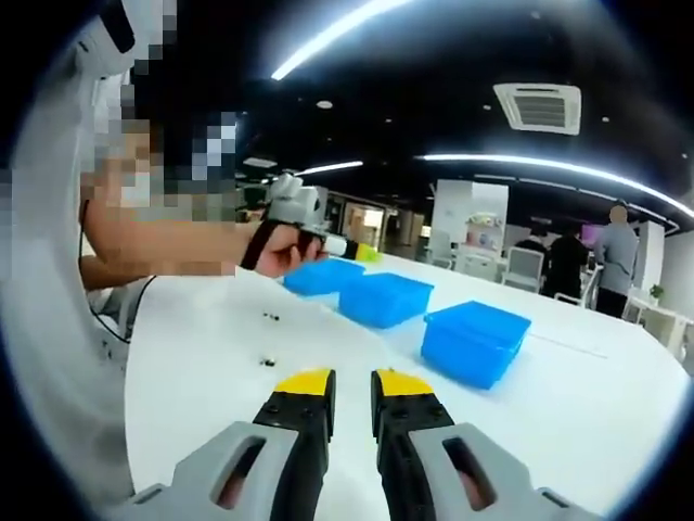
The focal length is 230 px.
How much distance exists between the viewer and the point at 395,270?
2.800 ft

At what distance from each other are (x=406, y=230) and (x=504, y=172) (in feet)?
8.242

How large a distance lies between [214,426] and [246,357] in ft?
0.336

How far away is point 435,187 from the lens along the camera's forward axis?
4660mm

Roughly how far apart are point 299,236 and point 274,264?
53 mm

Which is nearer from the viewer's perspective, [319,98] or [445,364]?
[445,364]

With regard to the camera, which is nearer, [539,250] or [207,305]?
[207,305]

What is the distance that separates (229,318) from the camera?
0.288 m

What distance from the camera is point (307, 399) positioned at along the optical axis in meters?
0.079

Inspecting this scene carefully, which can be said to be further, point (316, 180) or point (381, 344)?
point (316, 180)

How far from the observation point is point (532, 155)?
7.939 ft

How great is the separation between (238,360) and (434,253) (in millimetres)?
2740

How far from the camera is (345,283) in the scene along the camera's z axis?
1.277 ft

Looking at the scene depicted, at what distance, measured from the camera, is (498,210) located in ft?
10.935

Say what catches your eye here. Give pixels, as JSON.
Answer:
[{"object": "white table", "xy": [607, 413]}]

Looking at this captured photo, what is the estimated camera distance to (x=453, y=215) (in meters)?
4.400

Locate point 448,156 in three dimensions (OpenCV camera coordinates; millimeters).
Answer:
(1684, -1853, 3478)

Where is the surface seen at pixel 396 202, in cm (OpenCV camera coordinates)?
(90.1, -123.2, 456.1)
